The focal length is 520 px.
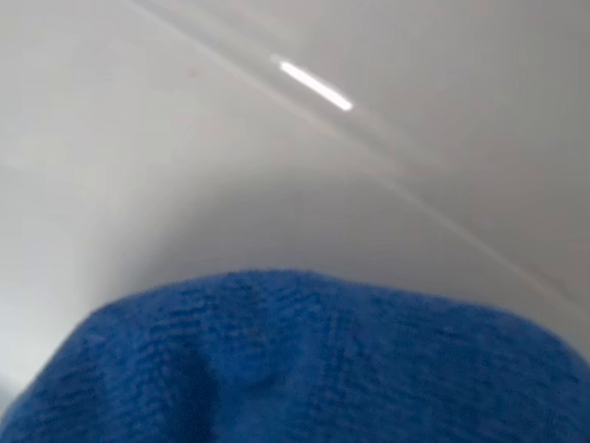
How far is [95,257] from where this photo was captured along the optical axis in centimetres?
9.9

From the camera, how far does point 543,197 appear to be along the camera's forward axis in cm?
9.2

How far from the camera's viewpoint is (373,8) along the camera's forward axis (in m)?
0.09

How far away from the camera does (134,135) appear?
0.10m

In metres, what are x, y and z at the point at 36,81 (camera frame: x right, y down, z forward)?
(-0.046, -0.023, 0.095)

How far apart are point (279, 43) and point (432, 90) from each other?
0.03m

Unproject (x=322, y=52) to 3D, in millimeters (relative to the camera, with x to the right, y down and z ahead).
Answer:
(4, -25, 91)

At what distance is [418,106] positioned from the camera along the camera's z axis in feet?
0.30

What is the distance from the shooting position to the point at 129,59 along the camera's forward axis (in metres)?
0.09

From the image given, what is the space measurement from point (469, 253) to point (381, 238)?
0.051 feet

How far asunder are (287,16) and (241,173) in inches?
0.97

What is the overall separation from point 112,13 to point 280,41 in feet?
0.10

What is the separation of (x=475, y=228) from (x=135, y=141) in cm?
6.2

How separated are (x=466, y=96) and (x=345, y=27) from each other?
22 millimetres

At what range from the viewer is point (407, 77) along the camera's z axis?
9.0 centimetres

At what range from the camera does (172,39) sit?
0.303 ft

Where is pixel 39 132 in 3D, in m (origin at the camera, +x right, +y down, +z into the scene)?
(-0.047, -0.015, 0.097)

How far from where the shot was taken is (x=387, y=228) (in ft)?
0.31
